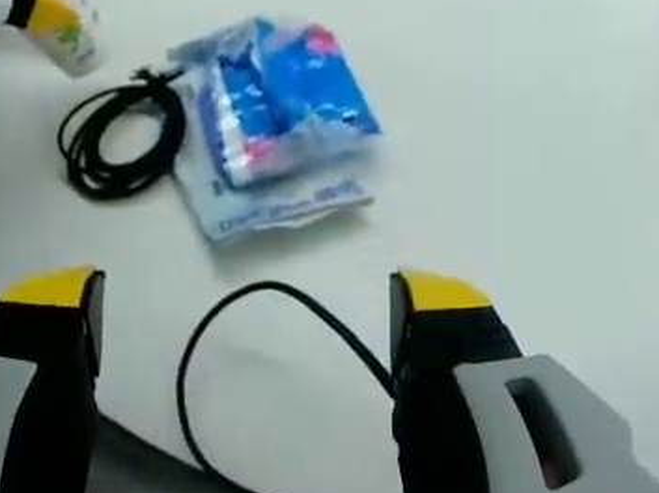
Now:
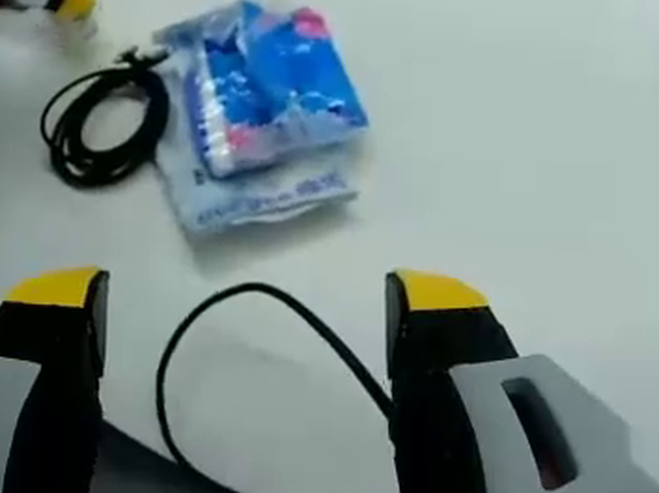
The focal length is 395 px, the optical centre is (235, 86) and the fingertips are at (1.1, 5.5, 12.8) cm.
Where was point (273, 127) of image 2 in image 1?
[289, 137]
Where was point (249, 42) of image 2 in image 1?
[263, 57]
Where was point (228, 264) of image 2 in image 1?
[249, 269]
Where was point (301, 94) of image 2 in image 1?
[315, 106]
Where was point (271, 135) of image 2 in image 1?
[288, 145]
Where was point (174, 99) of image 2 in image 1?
[190, 114]
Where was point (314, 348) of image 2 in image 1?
[329, 350]
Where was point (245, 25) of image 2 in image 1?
[259, 41]
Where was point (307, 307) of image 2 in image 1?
[322, 305]
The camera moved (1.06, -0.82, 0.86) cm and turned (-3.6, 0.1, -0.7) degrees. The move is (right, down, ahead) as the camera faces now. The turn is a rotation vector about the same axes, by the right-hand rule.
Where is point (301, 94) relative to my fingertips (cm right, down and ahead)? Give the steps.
In image 1: (315, 106)
Lens distortion: small
With the camera's turn undone = (315, 106) rotated by (3.6, -0.1, 0.7) degrees = (314, 82)
Parallax in x = 314 - 301 = 13 px
Pixels from centre = 314 - 235 = 79 px
Depth = (focal length * move right - pixels from centre * move ahead) / parallax = (395 * 1.06 - 79 * 0.86) / 13 = (418.7 - 67.94) / 13 = 350.76 / 13 = 27.0 cm
Right of the camera = (x - centre x) * depth / focal length = (301 - 235) * 27.0 / 395 = 4.5 cm
Down from the camera = (y - centre y) * depth / focal length = (94 - 86) * 27.0 / 395 = 0.5 cm
From the fingertips = (right, down, depth) - fingertips = (4.5, 0.5, 27.0) - (1.1, 5.5, 12.8) = (3.4, -5.0, 14.2) cm
Between the fingers? no
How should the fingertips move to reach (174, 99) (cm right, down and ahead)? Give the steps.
In image 1: (190, 114)
Lens distortion: small
With the camera's turn undone = (190, 114) rotated by (3.6, -0.1, 0.7) degrees = (189, 89)
Parallax in x = 189 - 174 = 15 px
Pixels from centre = 189 - 235 = -46 px
Depth = (focal length * move right - pixels from centre * move ahead) / parallax = (395 * 1.06 - (-46) * 0.86) / 15 = (418.7 - (-39.56)) / 15 = 458.26 / 15 = 30.6 cm
Right of the camera = (x - centre x) * depth / focal length = (174 - 235) * 30.6 / 395 = -4.7 cm
Down from the camera = (y - centre y) * depth / focal length = (99 - 86) * 30.6 / 395 = 1.0 cm
From the fingertips = (right, down, depth) - fingertips = (-4.7, 1.0, 30.6) - (1.1, 5.5, 12.8) = (-5.8, -4.5, 17.8) cm
Between the fingers? no
